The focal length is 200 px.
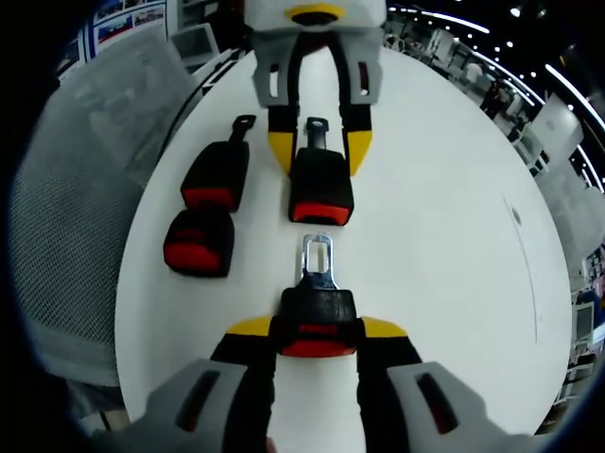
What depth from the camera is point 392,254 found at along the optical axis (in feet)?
0.554

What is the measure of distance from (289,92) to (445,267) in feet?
0.709

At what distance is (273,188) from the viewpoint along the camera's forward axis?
0.185 m

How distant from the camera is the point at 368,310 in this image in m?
0.145

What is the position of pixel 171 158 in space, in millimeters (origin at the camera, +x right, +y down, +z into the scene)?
(-167, -90, 191)

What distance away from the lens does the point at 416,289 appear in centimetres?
15.6

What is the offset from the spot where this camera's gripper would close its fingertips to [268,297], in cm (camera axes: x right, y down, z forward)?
(-3.3, -1.2, 1.6)

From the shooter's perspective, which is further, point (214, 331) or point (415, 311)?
point (415, 311)

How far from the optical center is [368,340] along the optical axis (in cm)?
8.3

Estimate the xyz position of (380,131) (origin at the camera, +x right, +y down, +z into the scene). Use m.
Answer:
(0.107, -0.148, 0.257)

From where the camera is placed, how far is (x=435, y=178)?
22.8cm

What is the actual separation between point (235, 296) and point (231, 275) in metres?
0.018

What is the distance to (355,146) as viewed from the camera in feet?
0.501

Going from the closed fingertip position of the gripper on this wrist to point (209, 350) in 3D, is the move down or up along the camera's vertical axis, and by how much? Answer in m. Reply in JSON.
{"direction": "down", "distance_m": 0.027}

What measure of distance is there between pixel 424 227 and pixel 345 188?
0.103 metres

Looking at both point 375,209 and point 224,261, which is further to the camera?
point 375,209

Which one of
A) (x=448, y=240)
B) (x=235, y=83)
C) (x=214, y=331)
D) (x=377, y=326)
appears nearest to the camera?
(x=377, y=326)

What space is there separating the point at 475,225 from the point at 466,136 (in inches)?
12.16

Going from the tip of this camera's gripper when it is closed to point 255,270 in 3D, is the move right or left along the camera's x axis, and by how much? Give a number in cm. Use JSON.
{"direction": "left", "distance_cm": 4.4}

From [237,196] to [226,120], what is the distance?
15.6 cm

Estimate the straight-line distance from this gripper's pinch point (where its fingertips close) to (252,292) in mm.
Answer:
51

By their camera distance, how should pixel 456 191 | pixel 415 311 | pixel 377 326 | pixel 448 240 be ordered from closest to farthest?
pixel 377 326
pixel 415 311
pixel 448 240
pixel 456 191

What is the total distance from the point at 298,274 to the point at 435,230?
0.155 meters

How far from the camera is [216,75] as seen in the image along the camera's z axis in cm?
52.0

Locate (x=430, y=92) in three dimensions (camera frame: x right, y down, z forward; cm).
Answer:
(40.5, -45.9, 45.0)

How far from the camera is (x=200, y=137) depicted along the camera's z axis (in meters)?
0.211

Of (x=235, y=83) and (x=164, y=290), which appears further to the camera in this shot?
(x=235, y=83)
